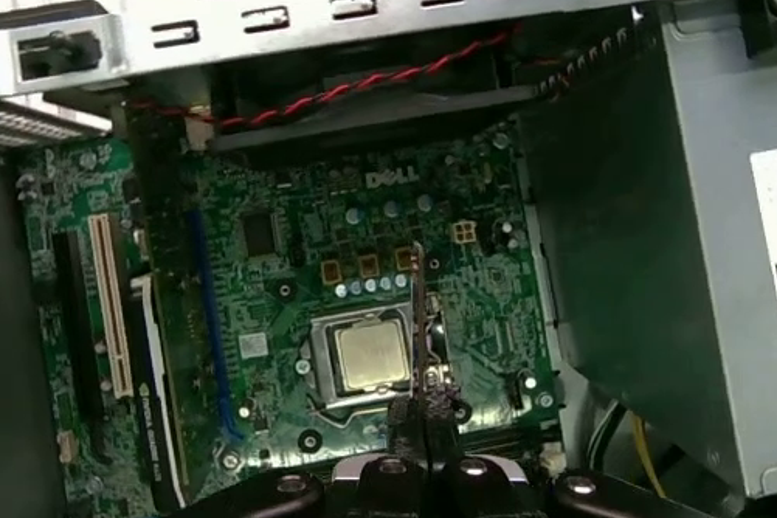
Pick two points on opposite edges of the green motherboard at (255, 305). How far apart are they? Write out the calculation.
Real span ≈ 24.5 cm
Edges: (44, 339), (534, 262)
Apparent span = √((534 - 44)² + (339 - 262)²) = 496 px
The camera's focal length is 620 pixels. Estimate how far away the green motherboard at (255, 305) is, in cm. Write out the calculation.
Depth = focal length · real span / apparent span = 620 · 24.5 / 496 = 30.6 cm
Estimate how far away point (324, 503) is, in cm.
11.2
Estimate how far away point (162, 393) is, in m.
0.230
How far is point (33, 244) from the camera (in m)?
0.297
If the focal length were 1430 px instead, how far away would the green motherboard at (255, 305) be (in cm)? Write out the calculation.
Depth = focal length · real span / apparent span = 1430 · 24.5 / 496 = 70.6 cm
